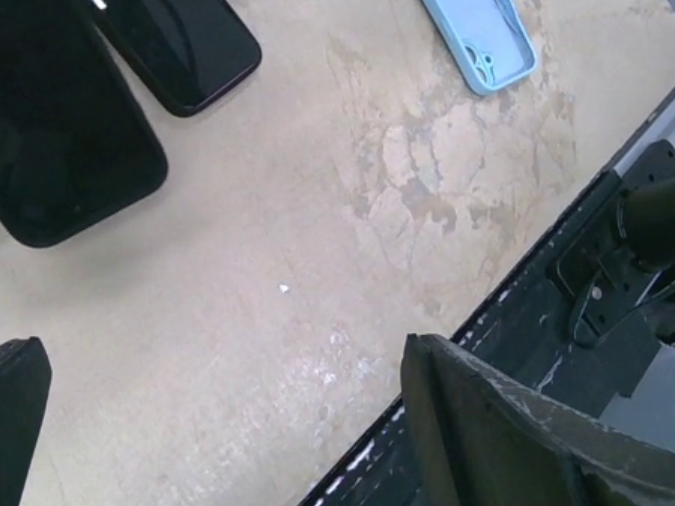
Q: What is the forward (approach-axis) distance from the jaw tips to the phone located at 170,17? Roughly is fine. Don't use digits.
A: Eleven inches
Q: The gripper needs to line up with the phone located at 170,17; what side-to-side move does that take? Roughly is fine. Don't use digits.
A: Two inches left
